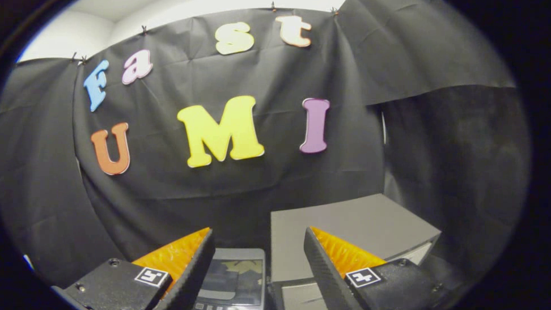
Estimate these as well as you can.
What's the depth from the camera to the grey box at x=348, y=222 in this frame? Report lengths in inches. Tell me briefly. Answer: About 16.2 inches.
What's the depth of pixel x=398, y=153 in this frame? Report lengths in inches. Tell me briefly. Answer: About 27.7 inches.
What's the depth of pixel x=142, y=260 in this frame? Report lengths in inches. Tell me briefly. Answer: About 2.7 inches.
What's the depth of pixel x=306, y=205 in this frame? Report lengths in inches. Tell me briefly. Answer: About 34.4 inches.
